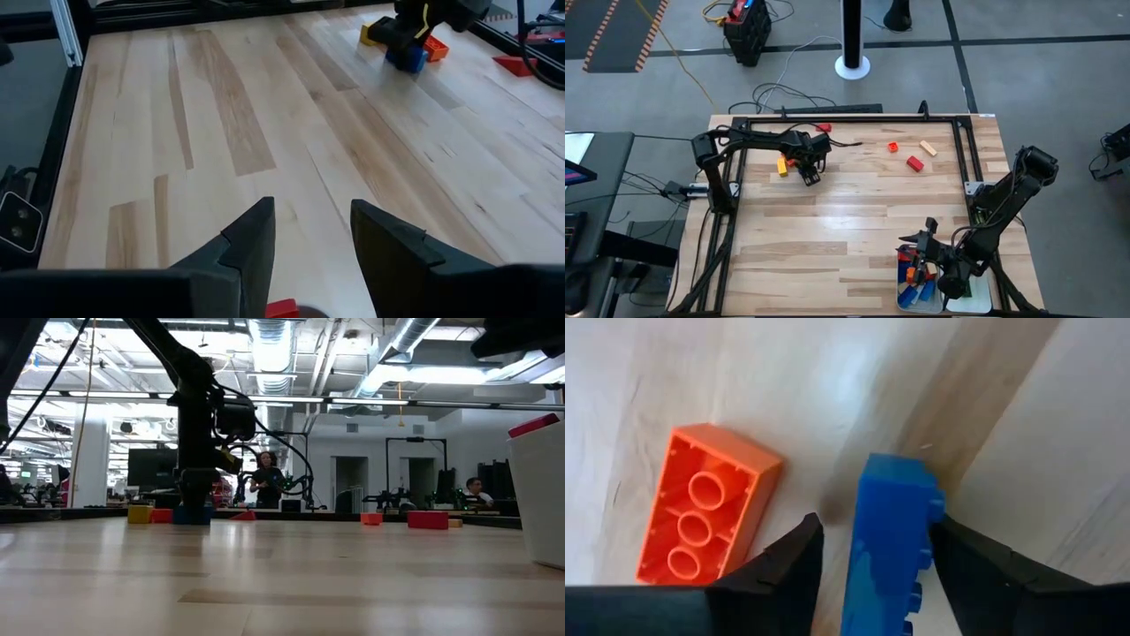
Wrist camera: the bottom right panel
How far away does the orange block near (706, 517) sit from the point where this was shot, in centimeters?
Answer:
9.0 cm
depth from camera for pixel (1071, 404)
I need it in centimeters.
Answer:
8.6 cm
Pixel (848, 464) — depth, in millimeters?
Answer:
102 mm
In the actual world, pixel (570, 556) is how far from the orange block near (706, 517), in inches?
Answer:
4.0 in
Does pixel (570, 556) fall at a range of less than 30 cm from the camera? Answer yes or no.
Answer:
yes
